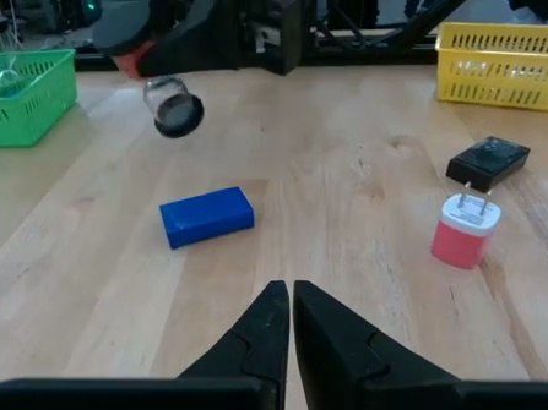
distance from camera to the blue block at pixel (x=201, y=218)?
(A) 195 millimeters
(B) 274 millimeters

B

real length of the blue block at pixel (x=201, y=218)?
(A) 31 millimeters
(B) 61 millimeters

B

